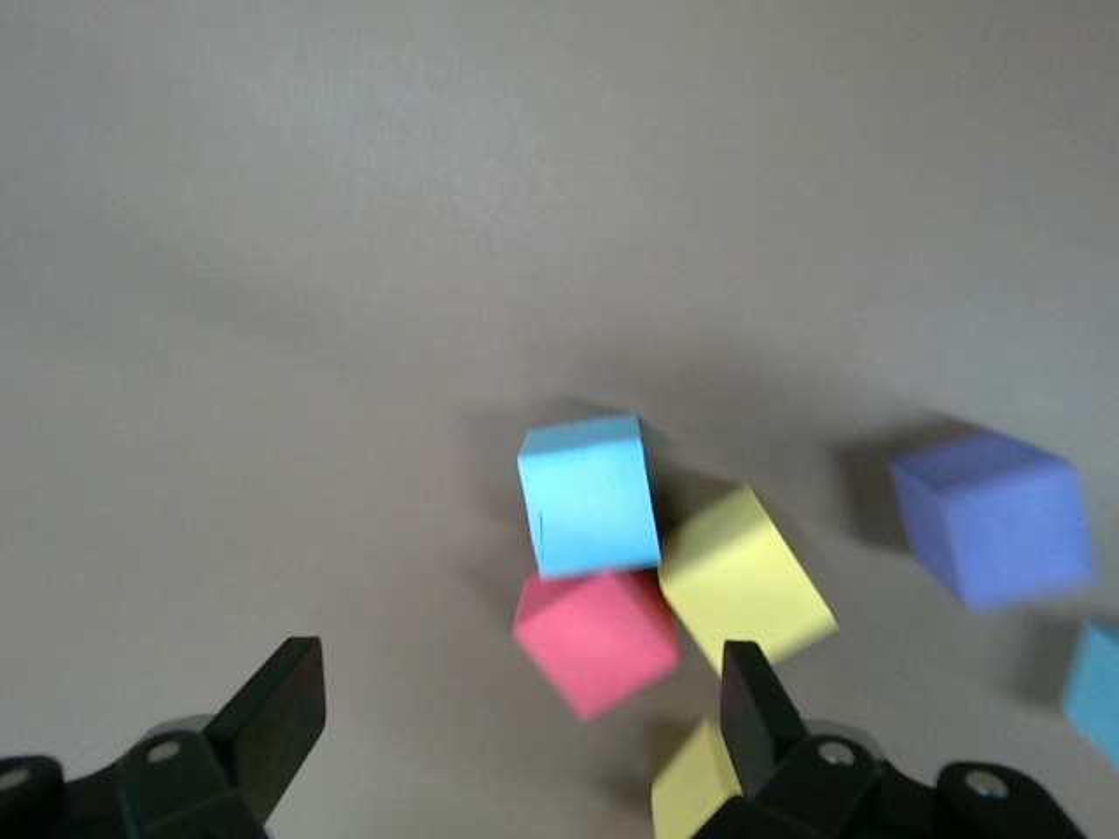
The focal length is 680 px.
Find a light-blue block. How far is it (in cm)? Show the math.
Pixel: (1090, 700)
Opposite edges: (1090, 624), (1090, 740)
Size in pixels = 740 − 624 = 116 px
Physical size ≈ 6.3 cm
Depth = focal length × physical size ÷ size in pixels = 680 × 6.3 ÷ 116 = 36.9 cm
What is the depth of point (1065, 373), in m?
0.353
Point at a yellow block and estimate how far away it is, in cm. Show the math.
Pixel: (736, 584)
Opposite edges: (692, 519), (782, 656)
Size in pixels = √((782 − 692)² + (656 − 519)²) = 164 px
Physical size ≈ 8.2 cm
Depth = focal length × physical size ÷ size in pixels = 680 × 8.2 ÷ 164 = 34.0 cm
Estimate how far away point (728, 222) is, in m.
0.345
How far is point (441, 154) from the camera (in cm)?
34.5
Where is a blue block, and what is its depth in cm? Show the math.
Pixel: (584, 479)
Opposite edges: (574, 424), (600, 570)
Size in pixels = √((600 − 574)² + (570 − 424)²) = 148 px
Physical size ≈ 7.6 cm
Depth = focal length × physical size ÷ size in pixels = 680 × 7.6 ÷ 148 = 34.9 cm
